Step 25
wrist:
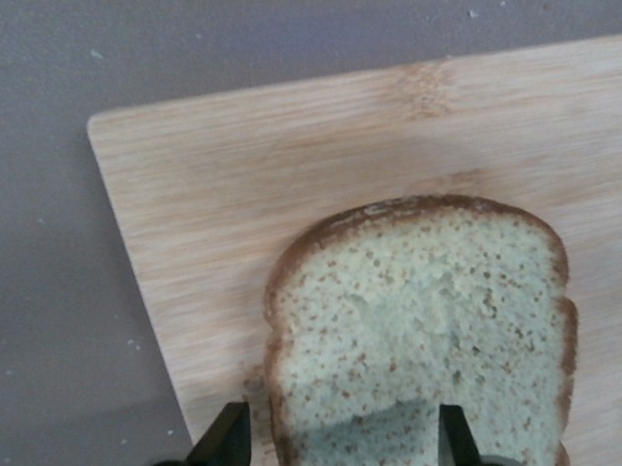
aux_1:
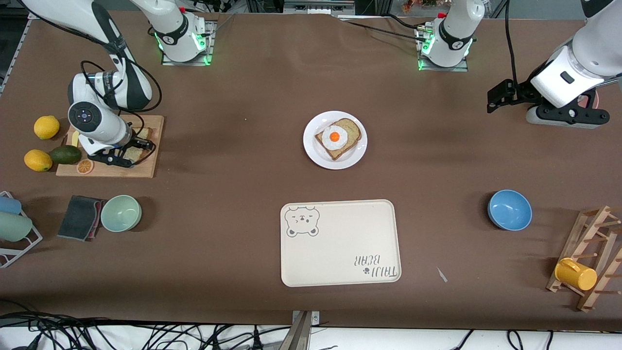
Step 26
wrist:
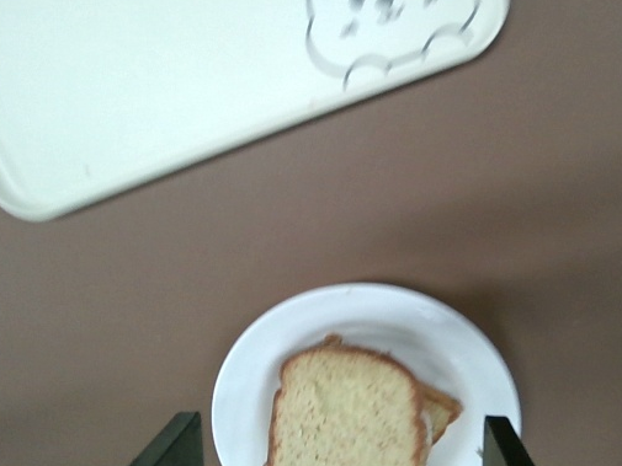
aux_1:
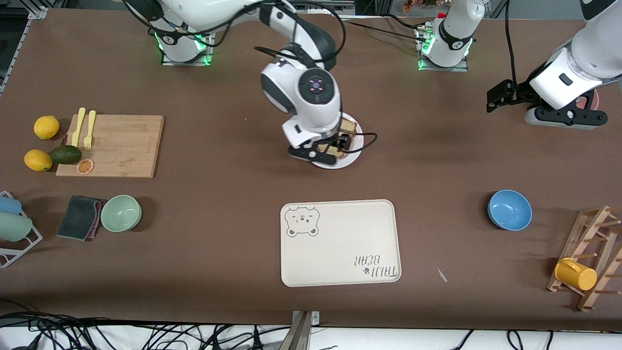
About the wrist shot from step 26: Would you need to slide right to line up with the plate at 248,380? no
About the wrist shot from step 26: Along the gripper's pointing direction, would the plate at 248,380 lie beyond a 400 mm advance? no
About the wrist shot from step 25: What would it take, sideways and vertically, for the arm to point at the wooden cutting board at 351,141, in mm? right by 2 mm, up by 96 mm
